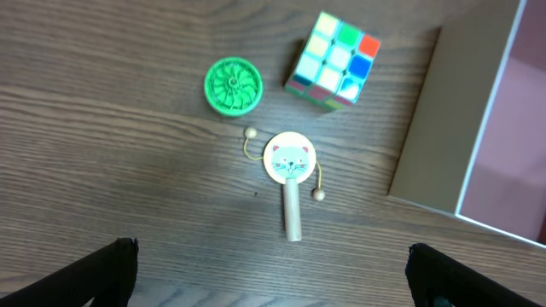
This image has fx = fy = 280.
Quick one: lateral offset from the jaws to the green toy seen at <234, 84>?
A. left: 0.035 m
B. right: 0.035 m
Answer:
A
How far should the hand move laterally to line up with the cube?
A. left: 0.042 m
B. right: 0.042 m
Answer:
B
what's the forward distance to the green toy seen at <234, 84> from the fingertips along the gripper's pointing direction
A. 0.119 m
B. 0.171 m
C. 0.355 m
D. 0.247 m
Answer:
B
distance camera the cube
A. 0.344 m
B. 0.220 m
Answer:
B
